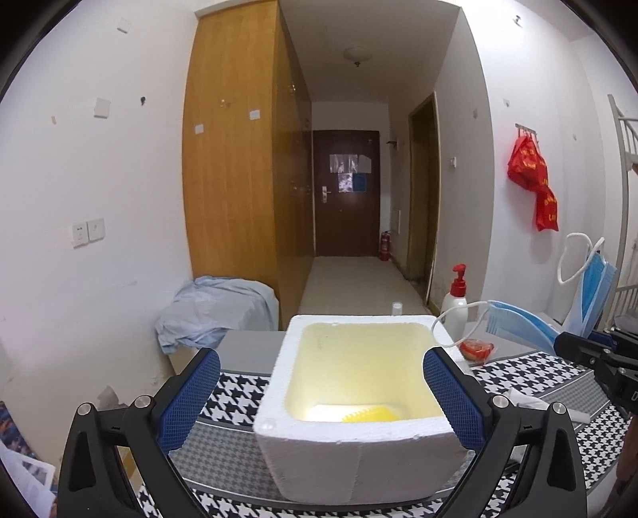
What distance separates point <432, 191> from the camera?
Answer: about 2.19 m
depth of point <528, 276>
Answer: about 1.22 m
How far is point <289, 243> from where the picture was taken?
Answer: about 1.81 m
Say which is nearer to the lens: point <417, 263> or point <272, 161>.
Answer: point <272, 161>
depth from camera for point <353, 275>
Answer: about 3.09 m
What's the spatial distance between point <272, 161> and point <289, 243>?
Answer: about 0.69 m
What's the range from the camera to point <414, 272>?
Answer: about 2.84 m
